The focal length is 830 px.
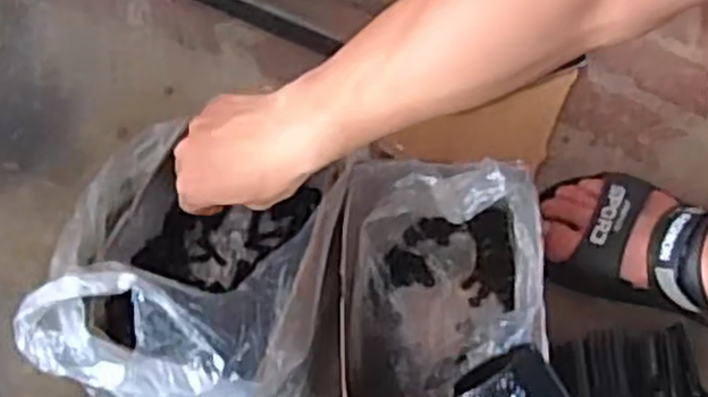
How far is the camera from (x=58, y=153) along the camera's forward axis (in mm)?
760

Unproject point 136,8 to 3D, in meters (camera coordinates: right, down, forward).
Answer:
(-0.213, -0.186, 0.821)

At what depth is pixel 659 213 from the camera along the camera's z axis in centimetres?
66.0

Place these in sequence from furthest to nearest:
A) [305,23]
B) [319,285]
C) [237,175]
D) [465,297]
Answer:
[305,23]
[465,297]
[319,285]
[237,175]

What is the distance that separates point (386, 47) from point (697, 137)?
0.41 m

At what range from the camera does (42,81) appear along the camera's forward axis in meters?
0.78

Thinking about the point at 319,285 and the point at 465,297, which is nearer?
the point at 319,285

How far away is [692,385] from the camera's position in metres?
0.63

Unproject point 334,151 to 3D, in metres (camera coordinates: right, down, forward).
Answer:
(-0.013, -0.030, 0.527)

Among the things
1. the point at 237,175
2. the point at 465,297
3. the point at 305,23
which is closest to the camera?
the point at 237,175

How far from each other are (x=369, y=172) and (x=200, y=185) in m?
0.14

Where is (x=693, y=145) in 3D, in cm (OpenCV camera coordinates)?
(31.0, -4.8, 75.3)

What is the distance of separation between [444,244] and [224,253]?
19.0cm

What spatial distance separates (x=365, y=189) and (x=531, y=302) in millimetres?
165

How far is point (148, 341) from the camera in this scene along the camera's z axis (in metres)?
0.56

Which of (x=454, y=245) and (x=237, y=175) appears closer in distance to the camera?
(x=237, y=175)

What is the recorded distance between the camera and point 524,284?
615 millimetres

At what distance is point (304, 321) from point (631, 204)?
281mm

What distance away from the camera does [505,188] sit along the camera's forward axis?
623 mm

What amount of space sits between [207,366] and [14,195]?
1.003 feet

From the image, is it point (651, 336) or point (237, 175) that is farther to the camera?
point (651, 336)

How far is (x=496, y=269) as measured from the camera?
694 mm

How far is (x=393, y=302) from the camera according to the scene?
2.268 ft
